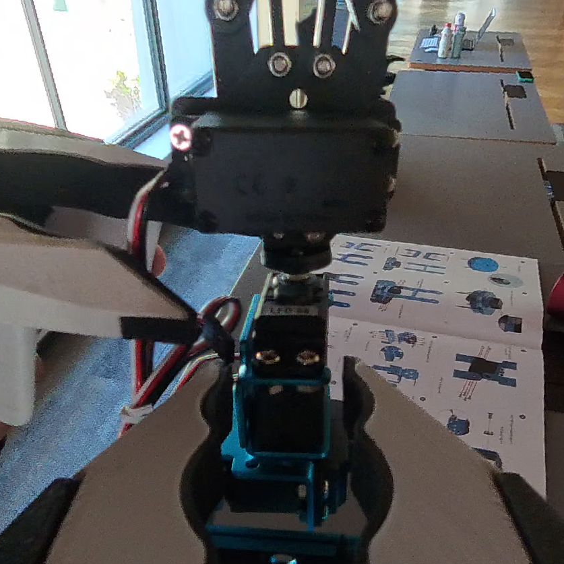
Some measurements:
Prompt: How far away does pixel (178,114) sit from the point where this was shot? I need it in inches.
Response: I'd say 4.9 inches.

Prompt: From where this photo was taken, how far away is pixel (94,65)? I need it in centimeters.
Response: Roughly 330.6 centimeters.

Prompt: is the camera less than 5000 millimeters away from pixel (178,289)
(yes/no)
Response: Yes

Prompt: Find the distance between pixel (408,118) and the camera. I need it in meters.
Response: 2.779 meters from the camera.

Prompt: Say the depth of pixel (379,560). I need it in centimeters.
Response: Approximately 7.0 centimeters.

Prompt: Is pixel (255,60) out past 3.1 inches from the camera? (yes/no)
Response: Yes

